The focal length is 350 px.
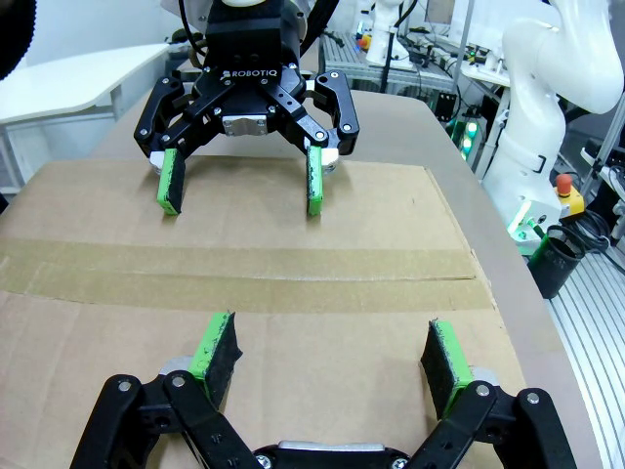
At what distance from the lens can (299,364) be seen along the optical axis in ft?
0.465

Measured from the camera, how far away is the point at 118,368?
5.07 inches

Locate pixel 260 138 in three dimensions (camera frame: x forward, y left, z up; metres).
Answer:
(0.500, 0.077, 0.148)

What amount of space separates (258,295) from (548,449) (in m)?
0.141

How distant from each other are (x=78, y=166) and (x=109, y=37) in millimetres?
2069

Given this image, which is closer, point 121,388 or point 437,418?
point 121,388

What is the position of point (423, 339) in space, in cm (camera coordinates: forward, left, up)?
(15.4, -5.1, -4.6)

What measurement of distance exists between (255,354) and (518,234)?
0.586 m

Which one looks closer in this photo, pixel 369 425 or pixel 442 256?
pixel 369 425

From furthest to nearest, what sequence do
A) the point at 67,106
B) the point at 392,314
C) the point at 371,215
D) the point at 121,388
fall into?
the point at 67,106, the point at 371,215, the point at 392,314, the point at 121,388

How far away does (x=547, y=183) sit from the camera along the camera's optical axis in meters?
0.542

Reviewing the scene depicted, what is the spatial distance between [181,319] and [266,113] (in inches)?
5.51

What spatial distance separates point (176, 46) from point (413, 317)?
2.867 metres

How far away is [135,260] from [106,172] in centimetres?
11.0

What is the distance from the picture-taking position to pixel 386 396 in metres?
0.130

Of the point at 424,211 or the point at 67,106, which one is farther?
the point at 67,106

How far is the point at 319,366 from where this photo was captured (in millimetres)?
140

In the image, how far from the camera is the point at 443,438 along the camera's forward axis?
0.072 meters

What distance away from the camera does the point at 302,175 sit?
252 mm

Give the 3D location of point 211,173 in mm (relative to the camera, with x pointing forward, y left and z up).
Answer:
(247, 74, 48)

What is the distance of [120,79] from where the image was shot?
751 mm

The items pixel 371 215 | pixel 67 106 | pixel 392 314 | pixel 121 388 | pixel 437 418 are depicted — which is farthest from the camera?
pixel 67 106

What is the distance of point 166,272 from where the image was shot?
0.584 ft
